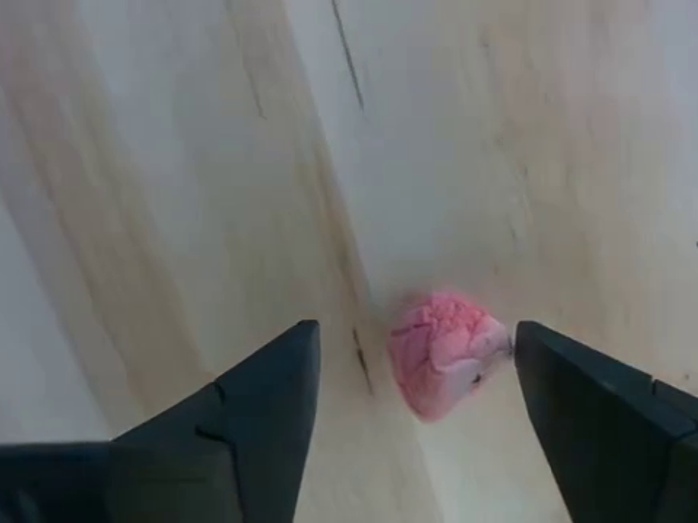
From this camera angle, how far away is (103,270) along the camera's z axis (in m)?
0.12

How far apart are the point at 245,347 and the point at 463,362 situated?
53mm

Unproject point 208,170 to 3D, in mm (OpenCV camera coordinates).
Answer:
(-33, -22, 115)

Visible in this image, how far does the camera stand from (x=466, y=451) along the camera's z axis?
4.91 inches

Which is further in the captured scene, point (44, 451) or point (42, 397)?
point (42, 397)

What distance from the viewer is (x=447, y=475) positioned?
12.5cm

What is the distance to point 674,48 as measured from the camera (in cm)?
11.6

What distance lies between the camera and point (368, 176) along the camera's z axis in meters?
0.12

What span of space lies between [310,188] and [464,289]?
46mm

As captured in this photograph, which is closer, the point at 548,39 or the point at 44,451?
the point at 44,451

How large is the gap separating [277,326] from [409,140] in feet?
0.18

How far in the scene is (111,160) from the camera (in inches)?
4.50

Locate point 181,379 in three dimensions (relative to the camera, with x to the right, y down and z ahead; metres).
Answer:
(-0.041, 0.029, 0.119)

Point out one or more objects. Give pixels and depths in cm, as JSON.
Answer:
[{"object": "pink berry", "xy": [442, 353], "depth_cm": 10.7}]

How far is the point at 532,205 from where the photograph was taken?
11.9 cm

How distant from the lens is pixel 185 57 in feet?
0.37
